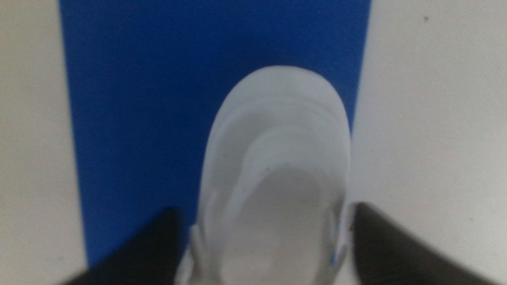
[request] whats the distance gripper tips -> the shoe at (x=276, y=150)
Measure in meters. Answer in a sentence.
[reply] The straight-line distance between the gripper tips and the shoe at (x=276, y=150) is 0.03 meters.
